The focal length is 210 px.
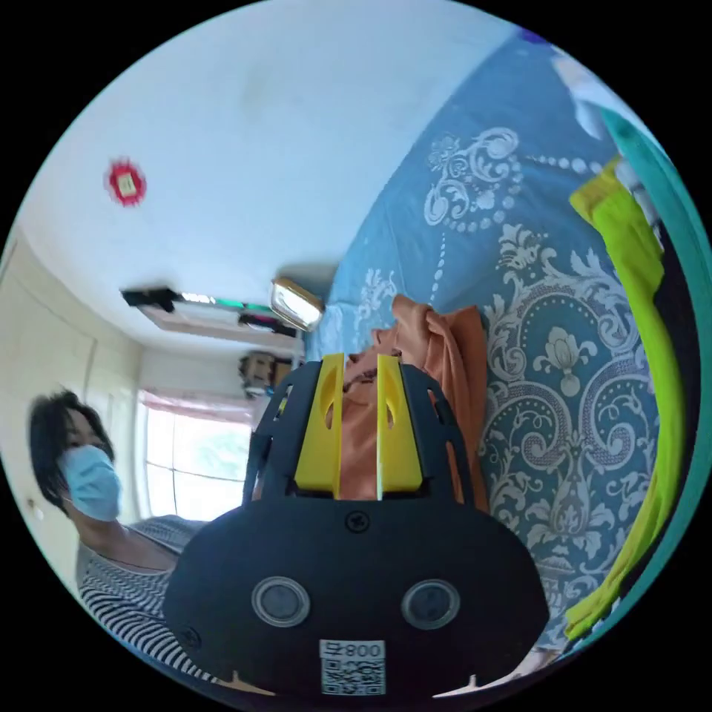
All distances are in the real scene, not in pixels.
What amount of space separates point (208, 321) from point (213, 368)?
1.842 metres

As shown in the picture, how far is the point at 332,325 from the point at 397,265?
27.25 inches

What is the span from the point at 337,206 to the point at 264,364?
2890mm

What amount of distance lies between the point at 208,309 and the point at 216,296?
0.310 m

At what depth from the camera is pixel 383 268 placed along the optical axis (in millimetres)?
657

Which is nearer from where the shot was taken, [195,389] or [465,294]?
[465,294]

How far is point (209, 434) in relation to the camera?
3.493 m

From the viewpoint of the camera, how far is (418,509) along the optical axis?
47 millimetres

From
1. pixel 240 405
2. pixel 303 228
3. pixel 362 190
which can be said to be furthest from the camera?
pixel 240 405

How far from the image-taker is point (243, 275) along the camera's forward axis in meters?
1.329

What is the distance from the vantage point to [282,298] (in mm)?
1532

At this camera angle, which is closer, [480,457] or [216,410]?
[480,457]

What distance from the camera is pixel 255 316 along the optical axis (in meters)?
1.854

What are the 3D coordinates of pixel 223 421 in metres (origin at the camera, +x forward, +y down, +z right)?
(3.498, 1.187, -2.669)

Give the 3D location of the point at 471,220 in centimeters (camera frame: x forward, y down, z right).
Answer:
(30.8, -26.6, 21.3)

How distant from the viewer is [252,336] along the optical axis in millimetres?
2868

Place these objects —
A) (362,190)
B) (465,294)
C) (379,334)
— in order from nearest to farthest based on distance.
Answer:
(465,294) → (379,334) → (362,190)

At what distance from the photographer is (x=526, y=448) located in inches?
7.61

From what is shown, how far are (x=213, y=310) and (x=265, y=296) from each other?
0.655m

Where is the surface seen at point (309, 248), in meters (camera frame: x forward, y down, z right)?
(1.097, -0.660, -0.289)

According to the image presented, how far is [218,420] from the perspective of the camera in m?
3.465

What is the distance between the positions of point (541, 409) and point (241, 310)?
7.122 feet

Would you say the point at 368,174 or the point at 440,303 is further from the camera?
the point at 368,174
